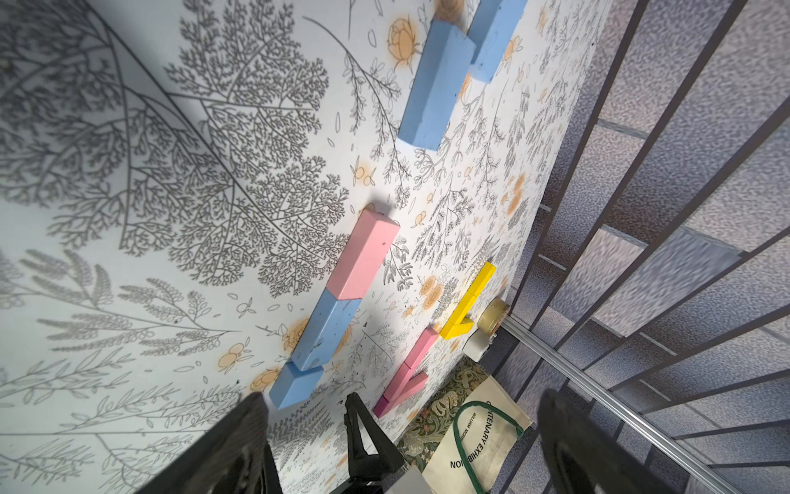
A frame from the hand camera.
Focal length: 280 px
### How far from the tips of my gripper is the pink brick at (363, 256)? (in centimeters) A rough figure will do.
10 cm

